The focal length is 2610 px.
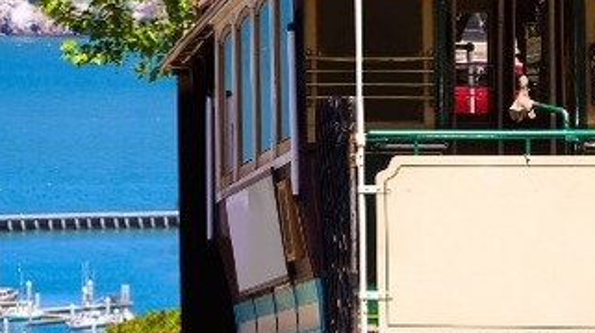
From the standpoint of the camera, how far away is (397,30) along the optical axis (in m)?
15.5

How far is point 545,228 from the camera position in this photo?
1433cm

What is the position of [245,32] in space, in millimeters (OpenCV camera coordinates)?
(-347, -898, 17441)

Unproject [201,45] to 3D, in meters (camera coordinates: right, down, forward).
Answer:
(-0.75, -0.95, 20.37)

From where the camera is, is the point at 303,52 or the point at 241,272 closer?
the point at 303,52

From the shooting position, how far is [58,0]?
1254 inches

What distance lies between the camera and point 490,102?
1588 cm

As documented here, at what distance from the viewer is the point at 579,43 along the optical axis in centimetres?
1547

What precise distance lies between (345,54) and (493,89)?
1.06 meters

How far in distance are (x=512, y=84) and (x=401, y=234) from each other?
2.01 m

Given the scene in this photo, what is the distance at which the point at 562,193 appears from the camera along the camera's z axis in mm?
14323

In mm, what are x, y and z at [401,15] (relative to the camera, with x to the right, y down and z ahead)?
(618, -901, 15540)

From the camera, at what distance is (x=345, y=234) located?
47.7ft

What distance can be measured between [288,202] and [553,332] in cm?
232

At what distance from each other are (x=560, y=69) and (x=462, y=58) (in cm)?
62

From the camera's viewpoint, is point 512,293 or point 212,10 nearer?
point 512,293

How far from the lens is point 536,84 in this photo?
15.9m

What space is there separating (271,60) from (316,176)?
131cm

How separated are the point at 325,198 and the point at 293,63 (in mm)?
883

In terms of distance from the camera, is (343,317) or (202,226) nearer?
(343,317)

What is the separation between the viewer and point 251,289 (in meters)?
17.9
